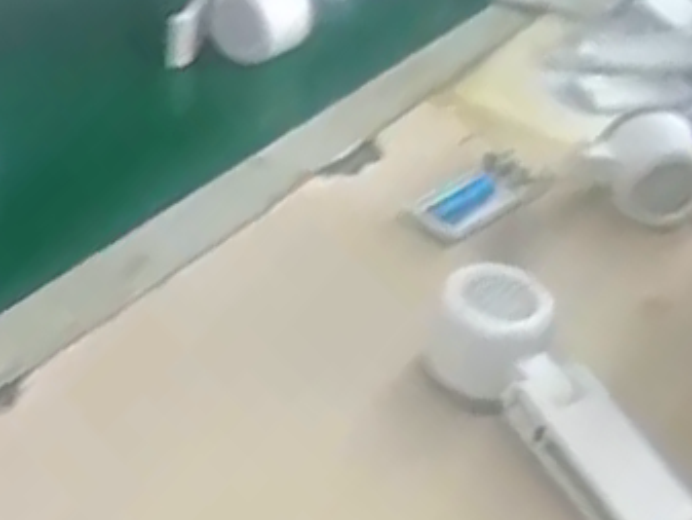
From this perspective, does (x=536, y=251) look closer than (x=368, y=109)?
Yes

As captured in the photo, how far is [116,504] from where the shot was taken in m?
0.485

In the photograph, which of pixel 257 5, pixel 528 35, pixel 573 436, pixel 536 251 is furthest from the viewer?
pixel 528 35

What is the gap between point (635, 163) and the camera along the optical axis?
2.307ft

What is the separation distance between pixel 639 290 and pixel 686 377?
0.057 m

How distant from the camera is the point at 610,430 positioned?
0.526 meters

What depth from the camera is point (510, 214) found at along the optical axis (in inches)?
26.66

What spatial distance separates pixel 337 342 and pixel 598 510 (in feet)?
0.498

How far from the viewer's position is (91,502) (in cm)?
48.5

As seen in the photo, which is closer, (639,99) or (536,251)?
(536,251)

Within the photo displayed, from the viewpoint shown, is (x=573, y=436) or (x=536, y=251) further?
(x=536, y=251)

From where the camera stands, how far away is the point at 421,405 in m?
0.564

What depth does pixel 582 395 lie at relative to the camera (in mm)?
535

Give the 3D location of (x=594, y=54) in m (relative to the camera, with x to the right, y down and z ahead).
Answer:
(0.181, -0.150, 0.862)

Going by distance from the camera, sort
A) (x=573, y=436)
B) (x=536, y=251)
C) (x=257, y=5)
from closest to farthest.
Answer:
(x=573, y=436) < (x=536, y=251) < (x=257, y=5)

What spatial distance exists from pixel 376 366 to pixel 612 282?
0.535ft

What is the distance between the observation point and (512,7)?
93.7 centimetres

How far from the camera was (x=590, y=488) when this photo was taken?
51.4cm

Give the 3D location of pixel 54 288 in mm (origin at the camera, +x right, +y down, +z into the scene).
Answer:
(-151, 15, 599)

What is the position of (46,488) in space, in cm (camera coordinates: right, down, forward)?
(-12.6, 9.6, 48.5)

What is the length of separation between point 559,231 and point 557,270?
0.084ft

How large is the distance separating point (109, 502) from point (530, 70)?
0.495 m

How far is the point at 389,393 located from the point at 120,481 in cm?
14.2
